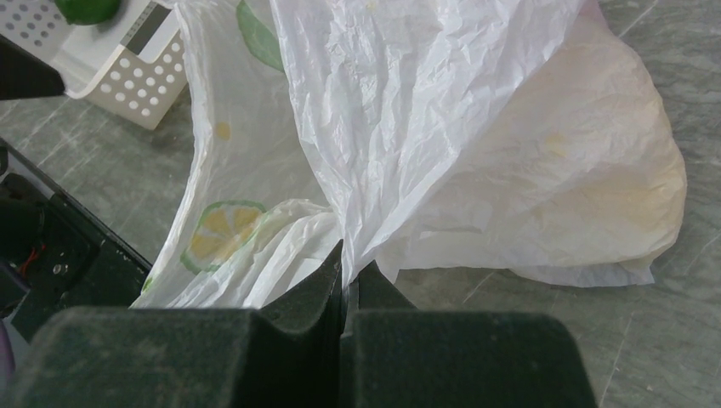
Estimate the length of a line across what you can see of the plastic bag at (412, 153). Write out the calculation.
True size ≈ 26.1 cm
Edge pixels: (195, 153), (678, 153)
Apparent size = 678 − 195 = 483 px
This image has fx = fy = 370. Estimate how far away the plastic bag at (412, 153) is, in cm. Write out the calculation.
Distance from the camera = focal length × true size ÷ apparent size = 370 × 26.1 ÷ 483 = 20.0 cm
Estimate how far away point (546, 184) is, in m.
0.183
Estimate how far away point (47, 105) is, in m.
0.489
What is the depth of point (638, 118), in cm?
18.2
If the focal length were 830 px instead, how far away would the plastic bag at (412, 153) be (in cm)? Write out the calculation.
Distance from the camera = focal length × true size ÷ apparent size = 830 × 26.1 ÷ 483 = 44.9 cm
